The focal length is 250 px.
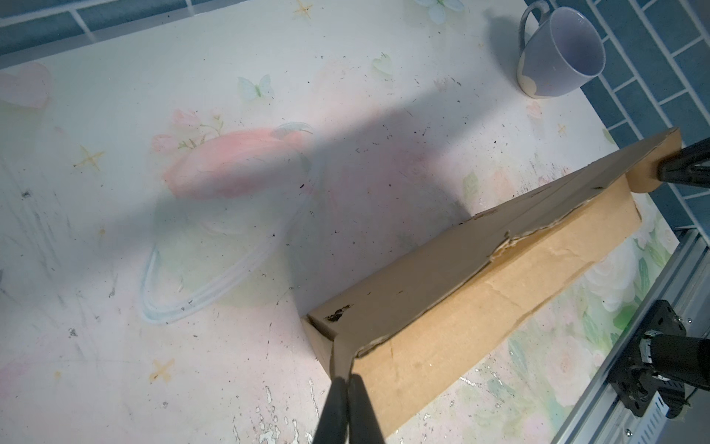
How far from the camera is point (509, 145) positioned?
16.75 inches

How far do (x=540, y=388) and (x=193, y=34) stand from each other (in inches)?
25.66

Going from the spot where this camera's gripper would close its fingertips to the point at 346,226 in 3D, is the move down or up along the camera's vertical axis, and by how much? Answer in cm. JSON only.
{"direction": "up", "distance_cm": 7.0}

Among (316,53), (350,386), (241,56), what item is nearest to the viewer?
(350,386)

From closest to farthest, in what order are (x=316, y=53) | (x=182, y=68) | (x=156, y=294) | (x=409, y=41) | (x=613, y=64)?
(x=156, y=294)
(x=182, y=68)
(x=316, y=53)
(x=409, y=41)
(x=613, y=64)

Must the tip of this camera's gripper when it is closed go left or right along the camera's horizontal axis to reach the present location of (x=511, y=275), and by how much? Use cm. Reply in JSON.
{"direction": "right", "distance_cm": 10.8}

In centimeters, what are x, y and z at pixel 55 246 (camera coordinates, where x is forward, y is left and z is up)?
(24.3, 28.4, -0.3)

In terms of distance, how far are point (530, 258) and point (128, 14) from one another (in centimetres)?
50.8

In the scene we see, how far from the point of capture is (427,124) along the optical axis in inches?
15.27

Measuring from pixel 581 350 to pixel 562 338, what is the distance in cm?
4.1

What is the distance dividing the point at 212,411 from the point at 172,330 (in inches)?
3.46

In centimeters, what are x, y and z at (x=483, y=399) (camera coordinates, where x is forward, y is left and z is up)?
(33.0, -18.4, -19.4)

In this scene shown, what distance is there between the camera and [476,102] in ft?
1.39

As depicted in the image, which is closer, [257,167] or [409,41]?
[257,167]

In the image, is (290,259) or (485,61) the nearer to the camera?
(290,259)

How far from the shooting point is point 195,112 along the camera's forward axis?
300 millimetres

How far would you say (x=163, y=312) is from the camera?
0.26 metres

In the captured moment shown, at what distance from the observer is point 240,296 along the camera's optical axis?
0.910 feet

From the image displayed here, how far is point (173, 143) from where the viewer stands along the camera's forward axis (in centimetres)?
28.8

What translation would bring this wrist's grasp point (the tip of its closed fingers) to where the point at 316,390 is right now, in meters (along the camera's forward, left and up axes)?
(0.186, 0.032, -0.105)

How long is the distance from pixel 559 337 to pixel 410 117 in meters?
0.39

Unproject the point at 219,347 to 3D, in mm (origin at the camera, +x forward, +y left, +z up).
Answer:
(264, 133, -104)

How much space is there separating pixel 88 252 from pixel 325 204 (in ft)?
0.81

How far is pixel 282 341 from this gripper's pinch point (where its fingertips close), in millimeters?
205

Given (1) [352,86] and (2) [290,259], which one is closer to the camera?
(2) [290,259]

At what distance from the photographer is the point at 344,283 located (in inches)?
12.17

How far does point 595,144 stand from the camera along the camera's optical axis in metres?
0.49
